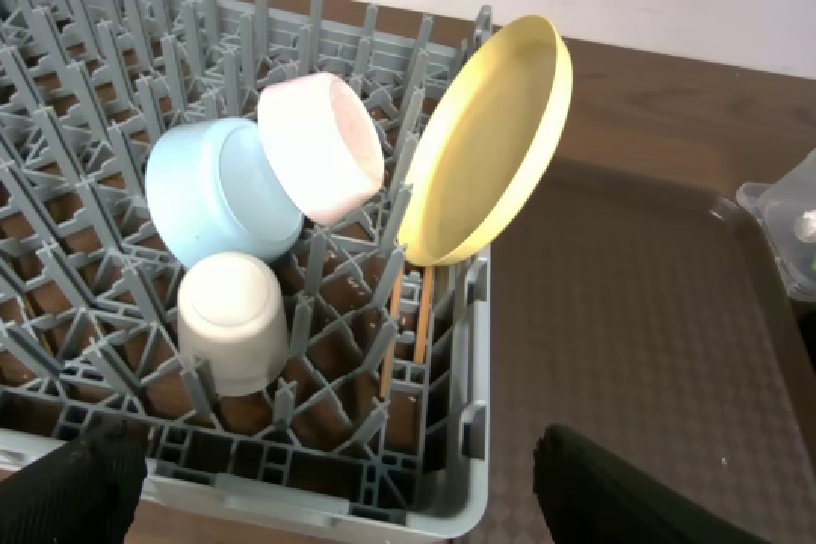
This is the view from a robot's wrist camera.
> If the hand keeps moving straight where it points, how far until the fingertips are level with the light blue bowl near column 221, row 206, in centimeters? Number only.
21.8
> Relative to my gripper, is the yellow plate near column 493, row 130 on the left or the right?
right
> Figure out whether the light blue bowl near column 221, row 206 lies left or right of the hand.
left
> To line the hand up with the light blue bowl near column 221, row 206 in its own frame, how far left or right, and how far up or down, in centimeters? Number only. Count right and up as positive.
[-7.1, -2.4]
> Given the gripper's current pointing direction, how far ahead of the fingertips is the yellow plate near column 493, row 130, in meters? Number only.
0.308
